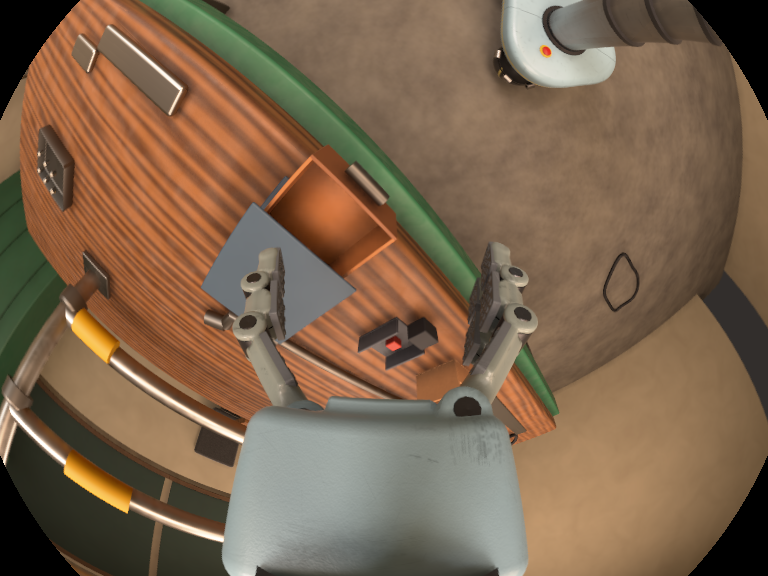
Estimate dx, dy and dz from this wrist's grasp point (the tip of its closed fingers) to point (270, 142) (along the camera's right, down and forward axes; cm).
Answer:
(-13.1, -15.7, 9.5)

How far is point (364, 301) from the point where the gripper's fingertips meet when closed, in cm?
25.8

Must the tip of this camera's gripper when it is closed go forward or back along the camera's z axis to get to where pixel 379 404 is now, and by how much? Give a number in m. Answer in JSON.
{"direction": "back", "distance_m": 0.085}

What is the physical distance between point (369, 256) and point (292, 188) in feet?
0.41

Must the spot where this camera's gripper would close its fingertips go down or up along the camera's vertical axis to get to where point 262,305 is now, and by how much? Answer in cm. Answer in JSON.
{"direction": "down", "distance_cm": 2.1}

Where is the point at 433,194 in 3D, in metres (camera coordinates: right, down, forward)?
(0.222, -0.420, 1.067)

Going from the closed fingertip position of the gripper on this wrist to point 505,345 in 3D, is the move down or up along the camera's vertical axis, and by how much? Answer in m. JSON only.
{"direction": "down", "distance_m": 0.032}

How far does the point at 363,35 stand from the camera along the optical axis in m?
0.62

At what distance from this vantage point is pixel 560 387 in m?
2.39

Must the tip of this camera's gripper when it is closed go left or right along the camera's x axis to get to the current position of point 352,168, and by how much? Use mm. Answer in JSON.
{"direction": "left", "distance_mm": 28}

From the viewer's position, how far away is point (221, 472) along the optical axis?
1.74 metres

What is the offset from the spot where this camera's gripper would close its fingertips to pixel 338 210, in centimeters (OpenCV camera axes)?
(-5.3, -7.9, 14.3)

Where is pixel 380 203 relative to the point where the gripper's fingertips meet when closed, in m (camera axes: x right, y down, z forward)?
(-0.002, -0.069, 0.093)

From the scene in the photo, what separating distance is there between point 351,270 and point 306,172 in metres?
0.12

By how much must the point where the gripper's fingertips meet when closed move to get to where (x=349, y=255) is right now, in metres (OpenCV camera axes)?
(-0.040, -0.026, 0.157)

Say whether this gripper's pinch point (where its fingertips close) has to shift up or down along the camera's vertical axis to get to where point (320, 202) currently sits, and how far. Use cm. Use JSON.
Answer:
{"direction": "up", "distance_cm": 8.8}

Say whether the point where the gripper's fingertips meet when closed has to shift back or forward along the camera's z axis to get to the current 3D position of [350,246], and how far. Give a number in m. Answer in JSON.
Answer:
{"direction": "forward", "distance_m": 0.175}

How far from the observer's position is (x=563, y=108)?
0.72 meters

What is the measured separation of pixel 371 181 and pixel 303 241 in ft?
0.45

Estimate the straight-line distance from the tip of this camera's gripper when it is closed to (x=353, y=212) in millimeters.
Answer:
167
